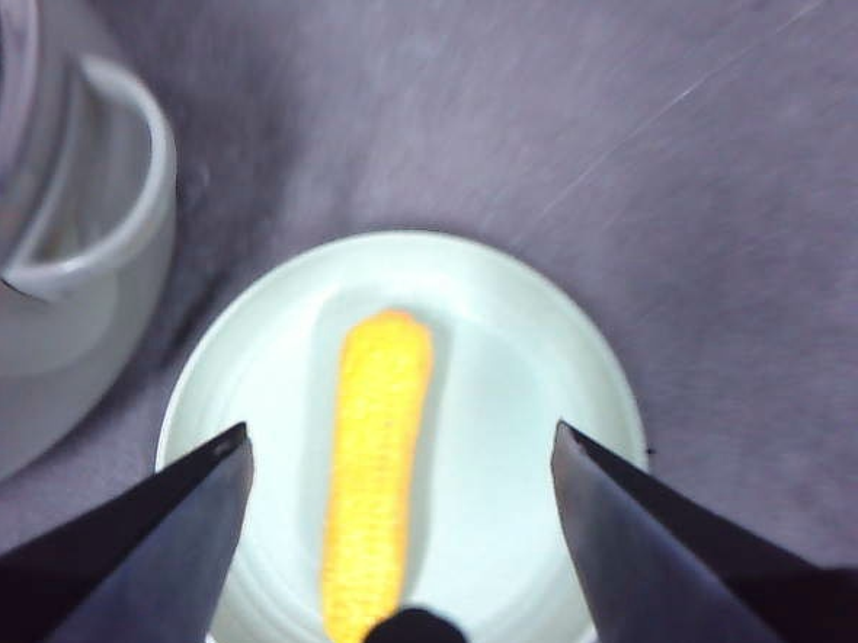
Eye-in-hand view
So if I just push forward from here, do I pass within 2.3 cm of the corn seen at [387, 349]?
no
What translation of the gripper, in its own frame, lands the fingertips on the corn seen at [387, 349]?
0.6 cm to the left; 3.8 cm down; 12.7 cm forward
